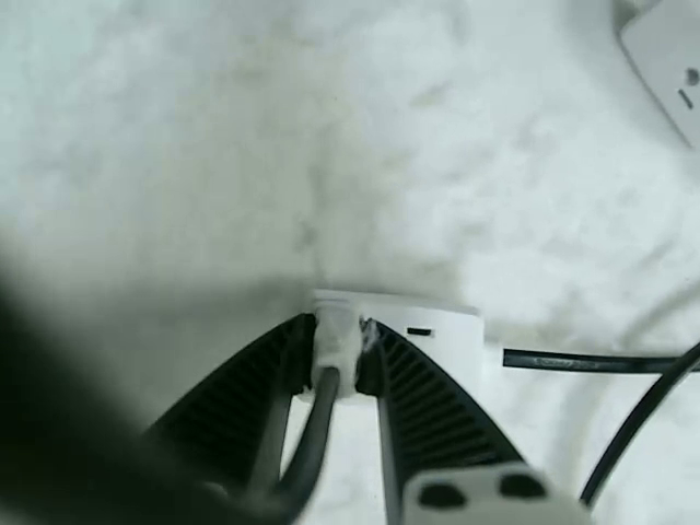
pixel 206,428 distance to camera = 9 centimetres.
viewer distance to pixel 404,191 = 14 centimetres.
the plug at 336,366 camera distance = 12 centimetres.
